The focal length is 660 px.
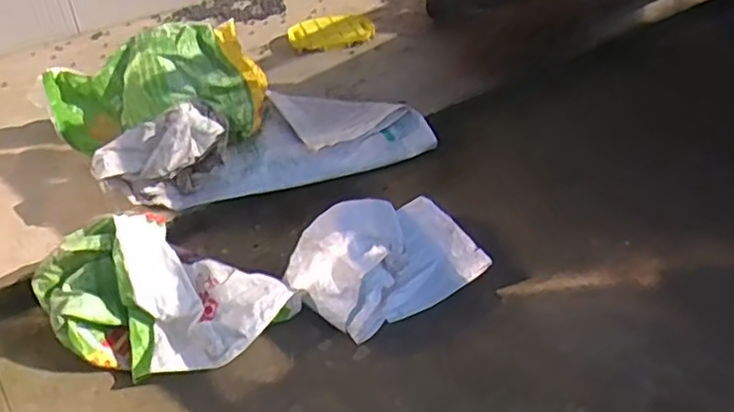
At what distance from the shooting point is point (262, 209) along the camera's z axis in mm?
2101

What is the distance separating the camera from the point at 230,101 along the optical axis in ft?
6.98

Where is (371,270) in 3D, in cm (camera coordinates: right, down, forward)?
(1.2, 16.2, 167.2)

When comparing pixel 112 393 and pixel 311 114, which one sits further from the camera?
pixel 311 114

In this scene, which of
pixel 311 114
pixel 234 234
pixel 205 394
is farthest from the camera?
pixel 311 114

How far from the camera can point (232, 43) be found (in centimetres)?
209.2

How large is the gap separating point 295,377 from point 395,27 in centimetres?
166.3

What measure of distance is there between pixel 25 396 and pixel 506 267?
4.458 ft

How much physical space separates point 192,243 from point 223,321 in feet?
1.38

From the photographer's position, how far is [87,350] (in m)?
1.60

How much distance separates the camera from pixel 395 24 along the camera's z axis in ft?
9.11

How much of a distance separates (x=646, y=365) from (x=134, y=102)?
64.90 inches

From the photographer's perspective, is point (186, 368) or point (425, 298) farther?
point (425, 298)

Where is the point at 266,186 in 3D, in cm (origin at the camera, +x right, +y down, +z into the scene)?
(-31.9, -6.4, 210.3)

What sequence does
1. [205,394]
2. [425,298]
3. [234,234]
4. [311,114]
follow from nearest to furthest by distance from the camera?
1. [205,394]
2. [425,298]
3. [234,234]
4. [311,114]

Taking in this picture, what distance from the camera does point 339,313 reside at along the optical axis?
165.2 cm

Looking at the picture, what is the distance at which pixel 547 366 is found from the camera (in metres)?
1.74

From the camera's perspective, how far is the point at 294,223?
2.06 meters

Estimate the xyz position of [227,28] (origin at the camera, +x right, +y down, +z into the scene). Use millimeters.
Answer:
(-443, -562, 2079)

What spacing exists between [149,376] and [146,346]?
73 mm

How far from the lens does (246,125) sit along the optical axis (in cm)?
215.5

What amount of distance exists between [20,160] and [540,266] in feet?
5.56

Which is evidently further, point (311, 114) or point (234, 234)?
point (311, 114)
